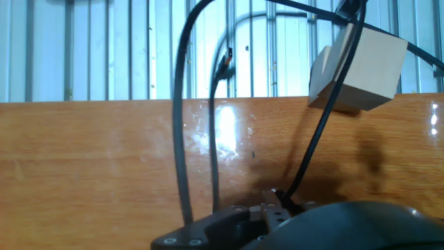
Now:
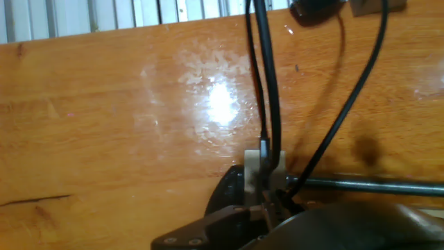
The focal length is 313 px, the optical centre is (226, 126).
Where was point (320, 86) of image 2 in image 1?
[274, 173]
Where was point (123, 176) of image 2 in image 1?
[78, 241]
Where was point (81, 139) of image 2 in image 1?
[42, 201]
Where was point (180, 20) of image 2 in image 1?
[149, 97]
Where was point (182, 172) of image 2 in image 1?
[134, 243]
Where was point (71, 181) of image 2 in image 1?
[29, 241]
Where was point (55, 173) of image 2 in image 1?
[14, 231]
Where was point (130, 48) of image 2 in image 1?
[99, 120]
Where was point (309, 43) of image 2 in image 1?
[267, 132]
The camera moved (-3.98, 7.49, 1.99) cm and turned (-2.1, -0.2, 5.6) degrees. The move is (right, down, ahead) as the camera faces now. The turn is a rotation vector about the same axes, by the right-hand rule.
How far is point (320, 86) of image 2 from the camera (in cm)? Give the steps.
Same point in image 1: (274, 173)
Lens distortion: small
Without the rotation = (274, 173) rotated by (2.1, 0.2, -5.6) degrees = (279, 156)
Parallax in y = 156 - 86 = 70 px
Pixels from centre = 156 - 126 = 30 px
Depth = (focal length × move down - pixels from centre × move ahead) / parallax = (313 × 7.49 - 30 × 1.99) / 70 = (2344.37 - 59.7) / 70 = 2284.67 / 70 = 32.6 cm
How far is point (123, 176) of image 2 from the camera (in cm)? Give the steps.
Same point in image 1: (78, 241)
Lens distortion: small
Without the rotation = (78, 241) rotated by (2.1, 0.2, -5.6) degrees = (92, 242)
Parallax in y = 242 - 176 = 66 px
Pixels from centre = 242 - 126 = 116 px
Depth = (focal length × move down - pixels from centre × move ahead) / parallax = (313 × 7.49 - 116 × 1.99) / 66 = (2344.37 - 230.84) / 66 = 2113.53 / 66 = 32.0 cm
